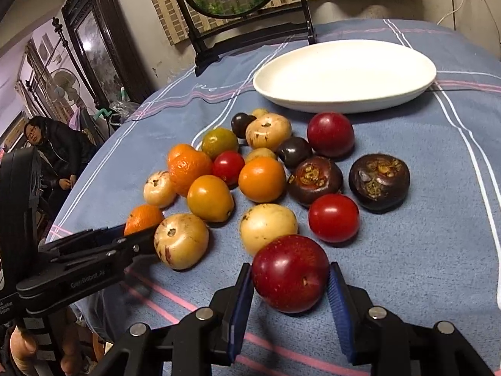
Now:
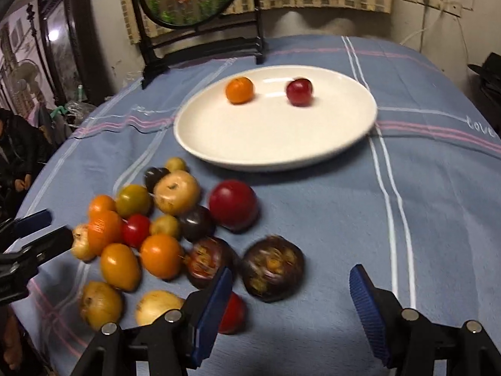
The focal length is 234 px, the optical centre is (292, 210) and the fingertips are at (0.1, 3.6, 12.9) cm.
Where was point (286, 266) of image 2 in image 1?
[395, 171]
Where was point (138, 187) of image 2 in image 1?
[225, 130]
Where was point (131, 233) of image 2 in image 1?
[222, 168]
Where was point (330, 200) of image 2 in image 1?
[414, 132]
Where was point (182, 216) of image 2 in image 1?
[280, 146]
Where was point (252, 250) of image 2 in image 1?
[359, 164]
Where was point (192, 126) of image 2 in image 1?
[271, 82]
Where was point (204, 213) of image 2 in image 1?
[302, 142]
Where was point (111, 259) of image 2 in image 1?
[202, 189]
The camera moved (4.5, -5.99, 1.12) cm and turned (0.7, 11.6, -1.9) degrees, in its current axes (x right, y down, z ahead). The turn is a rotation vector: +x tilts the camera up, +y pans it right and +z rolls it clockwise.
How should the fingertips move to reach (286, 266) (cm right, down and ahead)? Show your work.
Same point in image 1: (395, 171)
Lens distortion: small
With the camera's turn undone = (395, 171) rotated by (-0.7, -11.6, 1.9) degrees = (343, 179)
Parallax in y = 179 - 266 = -87 px
Pixels from centre = 179 - 210 = -31 px
Depth = (focal length * move down - pixels from centre * move ahead) / parallax = (234 * (-5.99) - (-31) * 1.12) / (-87) = (-1401.66 - (-34.72)) / (-87) = -1366.94 / (-87) = 15.7 cm
Right of the camera = (x - centre x) * depth / focal length = (286 - 292) * 15.7 / 234 = -0.4 cm
Down from the camera = (y - centre y) * depth / focal length = (266 - 210) * 15.7 / 234 = 3.8 cm
Offset = (right, down, depth) - fingertips = (-0.4, 3.8, 15.7) - (0.1, 3.6, 12.9) = (-0.5, 0.2, 2.8) cm
If I closed now, would that point be between the fingertips? no
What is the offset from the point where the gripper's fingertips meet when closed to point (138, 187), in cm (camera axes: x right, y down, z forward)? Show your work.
Same point in image 1: (225, 130)
Lens distortion: noticeable, but triangulation still works here
With the camera's turn undone = (225, 130) rotated by (-0.7, -11.6, 1.9) degrees = (173, 124)
Parallax in y = 124 - 187 = -63 px
Pixels from centre = 124 - 210 = -86 px
Depth = (focal length * move down - pixels from centre * move ahead) / parallax = (234 * (-5.99) - (-86) * 1.12) / (-63) = (-1401.66 - (-96.32)) / (-63) = -1305.34 / (-63) = 20.7 cm
Right of the camera ≈ -16.3 cm
Down from the camera ≈ -2.4 cm
Offset = (right, down, depth) - fingertips = (-16.3, -2.4, 20.7) - (0.1, 3.6, 12.9) = (-16.4, -6.0, 7.8) cm
If I closed now, would that point be between the fingertips? no
